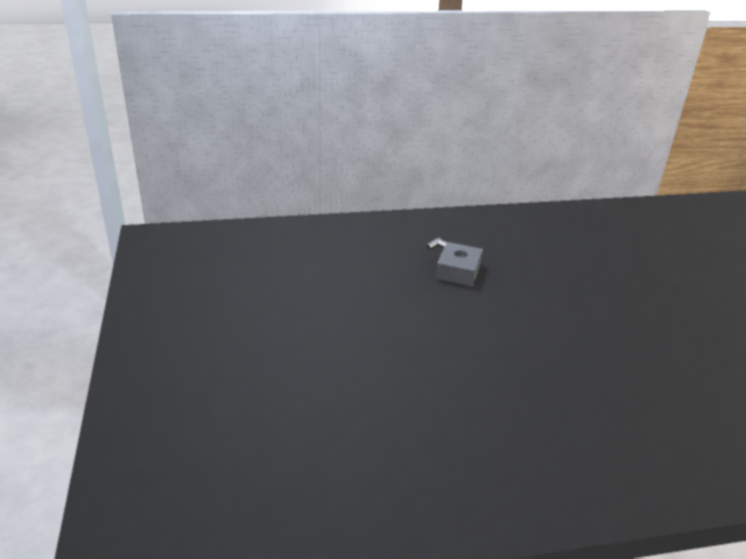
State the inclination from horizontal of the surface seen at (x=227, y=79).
90°
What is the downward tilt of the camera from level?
34°
